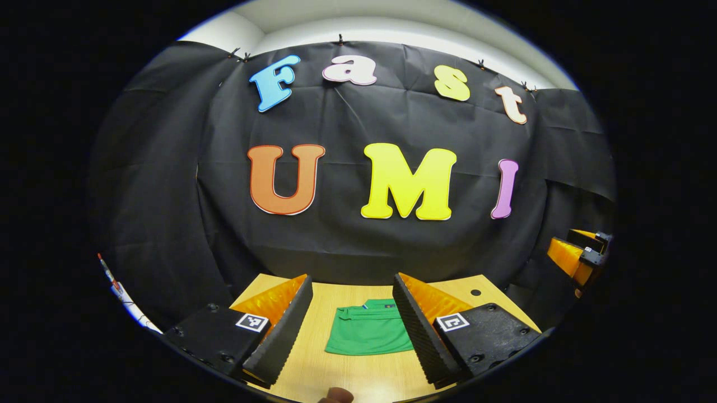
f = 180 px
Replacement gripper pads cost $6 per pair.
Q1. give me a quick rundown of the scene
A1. A fisheye view shows a two-jaw gripper over a light wood table with a green fabric item on it. Behind the table hangs a dark backdrop decorated with colorful letters.

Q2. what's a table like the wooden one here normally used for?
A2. Holding things at working height

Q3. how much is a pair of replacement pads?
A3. A pair of replacement pads costs $6.

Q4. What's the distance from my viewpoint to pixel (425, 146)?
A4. 58.3 centimetres.

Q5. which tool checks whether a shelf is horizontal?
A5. A spirit level

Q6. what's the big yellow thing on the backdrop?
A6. A letter M

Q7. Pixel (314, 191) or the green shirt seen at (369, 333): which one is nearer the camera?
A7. The green shirt seen at (369, 333).

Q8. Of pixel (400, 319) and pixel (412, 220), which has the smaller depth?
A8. Pixel (400, 319).

